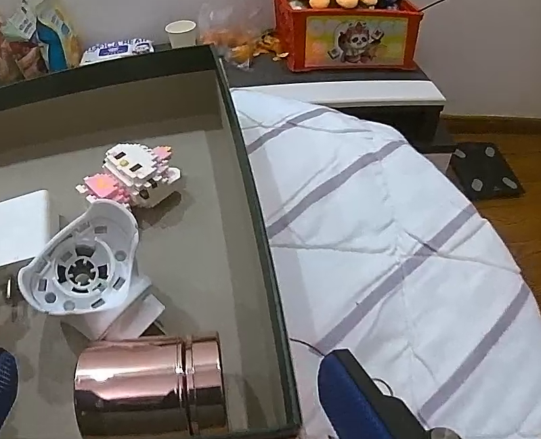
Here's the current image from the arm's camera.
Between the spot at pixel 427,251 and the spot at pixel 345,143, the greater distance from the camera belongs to the spot at pixel 345,143.
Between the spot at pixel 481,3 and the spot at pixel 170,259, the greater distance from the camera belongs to the spot at pixel 481,3.
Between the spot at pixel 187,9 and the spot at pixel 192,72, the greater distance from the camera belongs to the spot at pixel 187,9.
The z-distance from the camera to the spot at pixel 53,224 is 20.4 cm.
